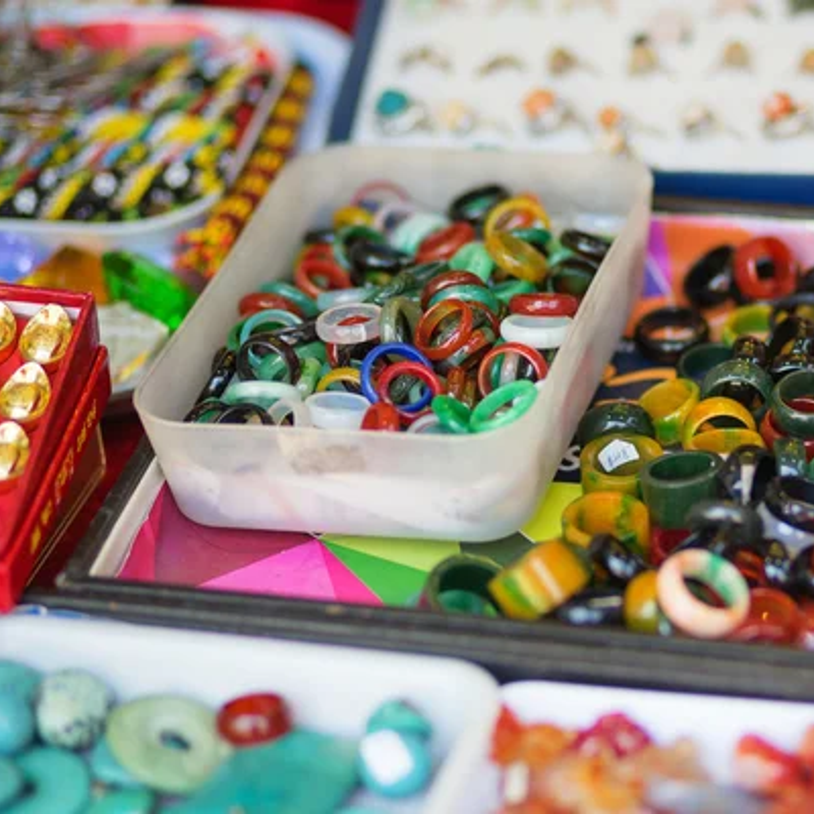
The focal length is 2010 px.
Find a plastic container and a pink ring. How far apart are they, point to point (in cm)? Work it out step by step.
Plastic container: at (395, 460), depth ~ 52.1 cm
Pink ring: at (694, 607), depth ~ 48.5 cm
Difference in the image plane ~ 8.3 cm
Depth difference = 52.1 - 48.5 = 3.6 cm
Straight-line distance = sqrt(difference in the image plane**2 + depth difference**2) = sqrt(8.3**2 + 3.6**2) = 9.0 cm
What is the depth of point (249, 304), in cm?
60.0
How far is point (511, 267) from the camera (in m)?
0.602
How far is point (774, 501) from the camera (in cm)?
52.6
